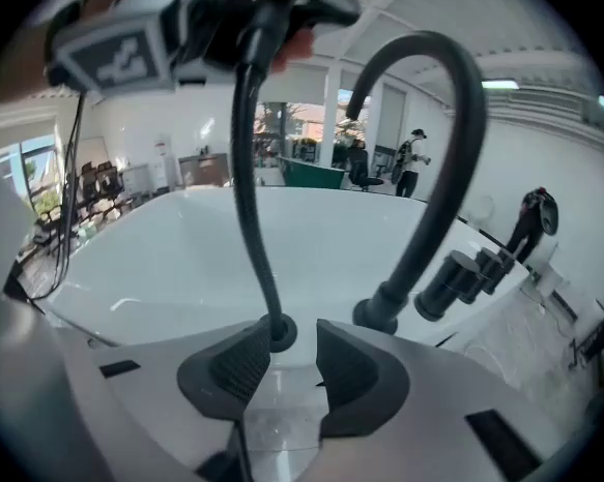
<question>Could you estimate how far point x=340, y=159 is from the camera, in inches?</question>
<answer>About 125.2 in from the camera.</answer>
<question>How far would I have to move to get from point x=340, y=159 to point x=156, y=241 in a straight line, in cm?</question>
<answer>Close to 353.1 cm.</answer>
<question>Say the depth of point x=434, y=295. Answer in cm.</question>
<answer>16.1 cm from the camera.</answer>
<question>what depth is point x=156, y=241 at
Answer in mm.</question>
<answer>Somewhere near 489 mm.</answer>
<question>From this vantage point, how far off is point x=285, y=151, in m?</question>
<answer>Around 3.025 m.</answer>
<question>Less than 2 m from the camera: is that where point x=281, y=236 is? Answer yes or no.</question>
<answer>yes</answer>
